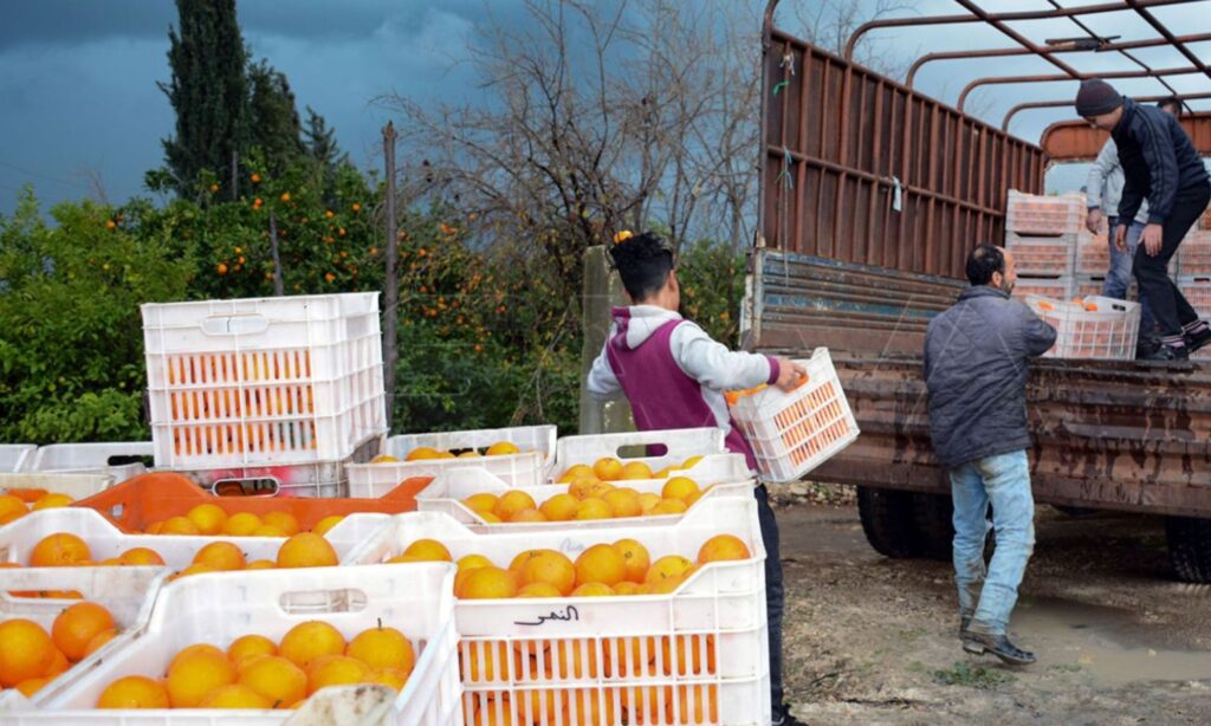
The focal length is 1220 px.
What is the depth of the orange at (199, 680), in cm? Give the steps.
Edges: (166, 676), (234, 676)
True span: about 11.4 cm
Apparent span = 234 - 166 = 68 px
Depth = focal length * true span / apparent span = 1220 * 11.4 / 68 = 204.5 cm
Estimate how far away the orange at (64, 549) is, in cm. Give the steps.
Edges: (29, 555), (92, 553)
True span: about 15.3 cm
Apparent span = sqrt((92 - 29)^2 + (555 - 553)^2) = 63 px
Depth = focal length * true span / apparent span = 1220 * 15.3 / 63 = 296.3 cm
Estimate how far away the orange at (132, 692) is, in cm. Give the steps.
Edges: (98, 698), (168, 698)
True span: about 11.1 cm
Apparent span = 168 - 98 = 70 px
Depth = focal length * true span / apparent span = 1220 * 11.1 / 70 = 193.5 cm
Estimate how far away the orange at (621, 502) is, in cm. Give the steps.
Edges: (605, 502), (640, 502)
True span: about 9.6 cm
Apparent span = 640 - 605 = 35 px
Depth = focal length * true span / apparent span = 1220 * 9.6 / 35 = 334.6 cm
